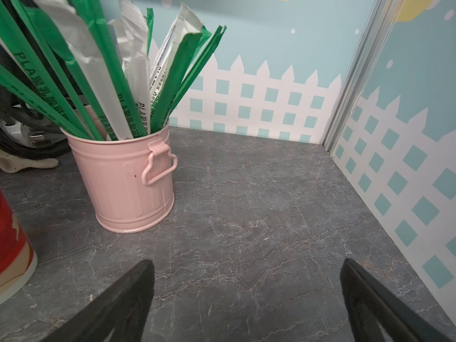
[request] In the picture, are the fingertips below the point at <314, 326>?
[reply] no
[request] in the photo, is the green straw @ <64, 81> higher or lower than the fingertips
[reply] higher
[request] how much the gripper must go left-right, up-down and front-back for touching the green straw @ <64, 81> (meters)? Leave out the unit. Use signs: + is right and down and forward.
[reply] [-0.148, -0.076, +0.102]
